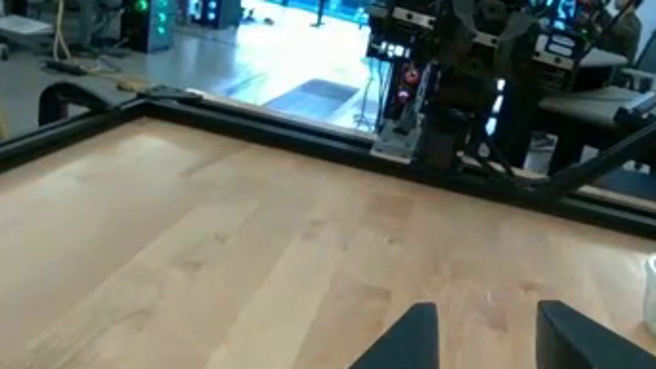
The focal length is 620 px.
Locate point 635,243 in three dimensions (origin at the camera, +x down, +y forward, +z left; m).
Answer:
(0.069, 0.676, -0.359)

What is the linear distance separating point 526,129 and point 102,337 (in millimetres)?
900

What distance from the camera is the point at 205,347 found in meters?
0.384

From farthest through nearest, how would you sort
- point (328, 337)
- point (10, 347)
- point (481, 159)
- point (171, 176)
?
point (481, 159) → point (171, 176) → point (328, 337) → point (10, 347)

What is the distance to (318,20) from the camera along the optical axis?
15.781 ft

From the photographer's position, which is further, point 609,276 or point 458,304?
point 609,276

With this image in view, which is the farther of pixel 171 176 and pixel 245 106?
pixel 245 106

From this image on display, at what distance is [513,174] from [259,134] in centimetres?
32.1

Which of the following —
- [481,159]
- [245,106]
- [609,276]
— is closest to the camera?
[609,276]

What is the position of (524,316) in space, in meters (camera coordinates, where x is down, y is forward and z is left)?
(0.106, 0.476, -0.158)

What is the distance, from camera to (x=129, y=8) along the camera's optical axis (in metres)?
4.663

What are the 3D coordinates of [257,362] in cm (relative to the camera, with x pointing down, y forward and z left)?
(10.7, 37.7, 4.1)

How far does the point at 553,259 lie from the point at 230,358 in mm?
359

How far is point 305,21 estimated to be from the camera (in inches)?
192.53

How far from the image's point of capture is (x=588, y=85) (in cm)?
131.6

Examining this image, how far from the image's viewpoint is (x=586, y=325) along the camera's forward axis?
8.8 cm

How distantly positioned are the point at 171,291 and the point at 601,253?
44.4 centimetres

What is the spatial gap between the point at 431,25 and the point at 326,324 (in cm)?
29.8

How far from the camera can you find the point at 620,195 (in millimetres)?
790

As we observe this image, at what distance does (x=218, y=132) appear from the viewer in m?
0.792

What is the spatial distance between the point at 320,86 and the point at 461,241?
3.731 m

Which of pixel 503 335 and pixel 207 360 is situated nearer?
pixel 207 360

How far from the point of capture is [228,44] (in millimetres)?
5043
